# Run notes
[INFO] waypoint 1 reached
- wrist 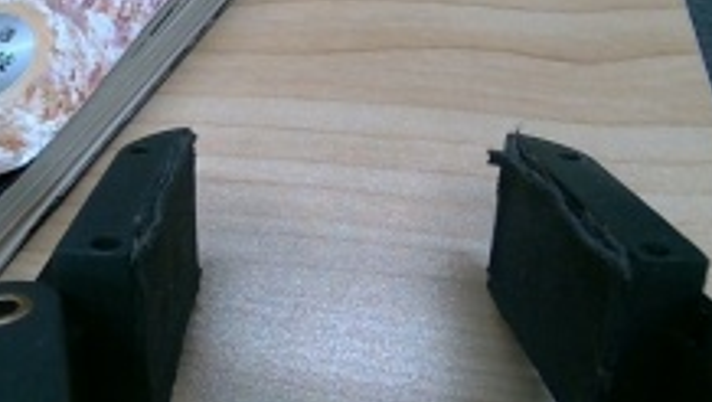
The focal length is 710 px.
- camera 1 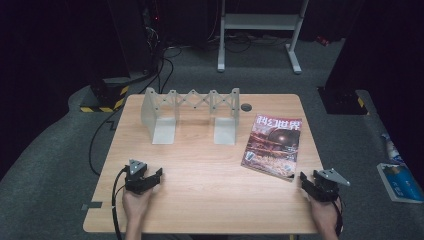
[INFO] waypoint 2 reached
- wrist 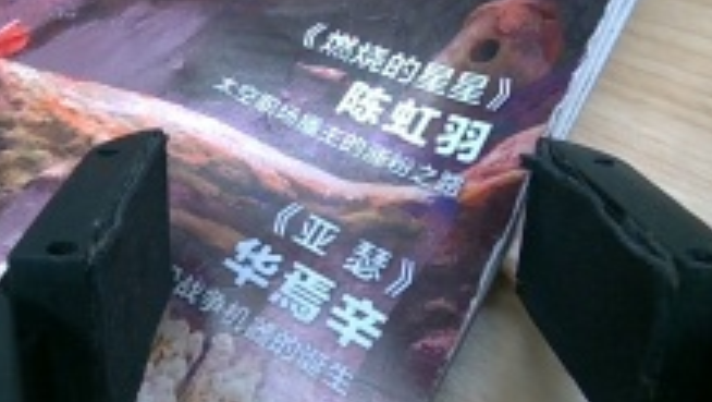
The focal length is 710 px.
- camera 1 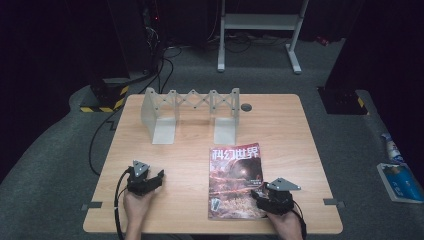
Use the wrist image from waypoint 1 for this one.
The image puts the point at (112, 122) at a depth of 12 centimeters.
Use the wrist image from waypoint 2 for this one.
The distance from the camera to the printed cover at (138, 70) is 12 centimeters.
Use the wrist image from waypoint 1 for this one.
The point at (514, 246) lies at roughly 9 centimeters from the camera.
